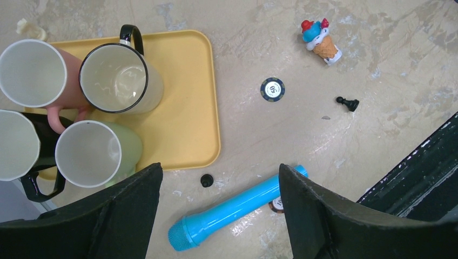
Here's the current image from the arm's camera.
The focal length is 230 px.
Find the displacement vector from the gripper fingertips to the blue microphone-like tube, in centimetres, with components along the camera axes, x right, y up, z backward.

[-5.2, -12.1, -19.0]

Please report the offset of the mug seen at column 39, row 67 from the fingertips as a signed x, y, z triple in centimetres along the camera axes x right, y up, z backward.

[-23.9, 10.6, -14.5]

